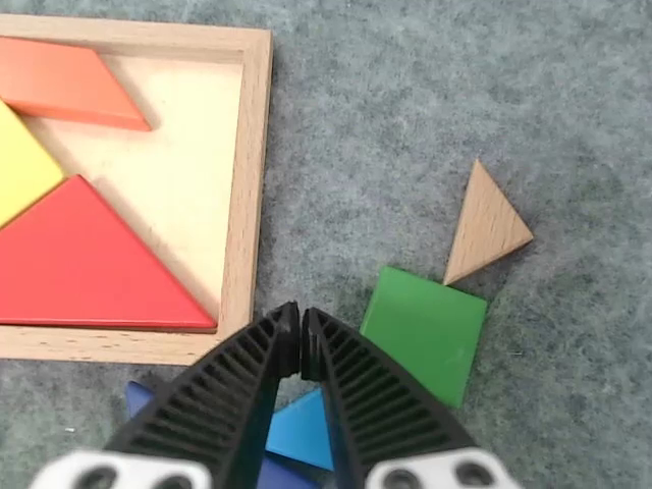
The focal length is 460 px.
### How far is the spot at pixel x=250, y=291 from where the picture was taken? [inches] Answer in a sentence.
The camera sees the spot at pixel x=250, y=291 at a depth of 6.0 inches.

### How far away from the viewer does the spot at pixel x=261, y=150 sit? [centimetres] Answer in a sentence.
Seen from the camera, the spot at pixel x=261, y=150 lies at a depth of 16.5 centimetres.

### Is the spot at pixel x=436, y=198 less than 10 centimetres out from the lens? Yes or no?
No.

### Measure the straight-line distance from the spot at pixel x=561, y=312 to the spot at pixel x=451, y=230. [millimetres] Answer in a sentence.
In the real scene, the spot at pixel x=561, y=312 and the spot at pixel x=451, y=230 are separated by 46 millimetres, point to point.

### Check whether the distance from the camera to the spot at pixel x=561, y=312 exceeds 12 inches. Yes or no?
No.

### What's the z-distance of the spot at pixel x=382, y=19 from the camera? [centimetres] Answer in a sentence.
The spot at pixel x=382, y=19 appears at a camera distance of 18.8 centimetres.

